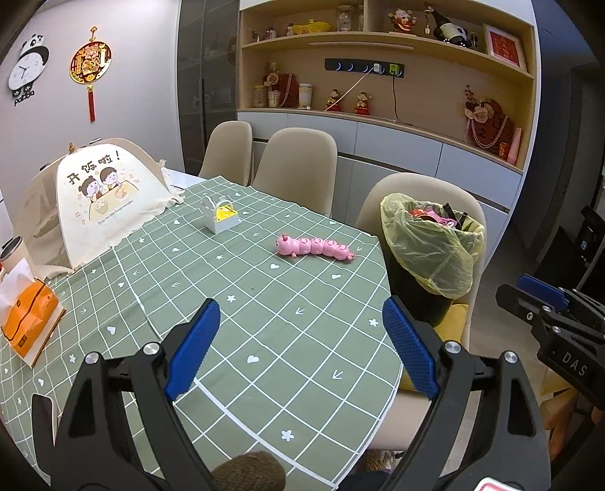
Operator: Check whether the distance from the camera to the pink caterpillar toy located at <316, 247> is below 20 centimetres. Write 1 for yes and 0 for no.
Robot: 0
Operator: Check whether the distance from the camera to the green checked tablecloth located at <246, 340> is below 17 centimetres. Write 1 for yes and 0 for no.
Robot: 0
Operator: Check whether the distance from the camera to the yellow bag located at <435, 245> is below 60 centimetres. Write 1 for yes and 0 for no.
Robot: 1
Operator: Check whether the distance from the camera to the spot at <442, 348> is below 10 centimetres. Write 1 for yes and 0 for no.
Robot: 1
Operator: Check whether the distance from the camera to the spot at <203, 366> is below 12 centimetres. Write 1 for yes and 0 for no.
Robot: 0
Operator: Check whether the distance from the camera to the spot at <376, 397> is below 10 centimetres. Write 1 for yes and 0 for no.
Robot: 0
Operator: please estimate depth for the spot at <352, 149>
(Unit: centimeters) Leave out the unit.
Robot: 108.4
